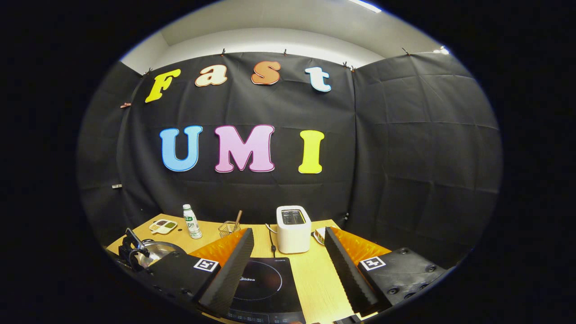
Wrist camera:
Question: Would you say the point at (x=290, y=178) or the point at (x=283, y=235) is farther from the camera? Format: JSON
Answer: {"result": "point at (x=290, y=178)"}

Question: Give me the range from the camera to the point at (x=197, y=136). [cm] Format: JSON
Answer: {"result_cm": 79.0}

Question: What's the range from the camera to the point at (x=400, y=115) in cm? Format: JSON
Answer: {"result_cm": 67.6}

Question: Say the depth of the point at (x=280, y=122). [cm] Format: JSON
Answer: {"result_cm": 91.7}

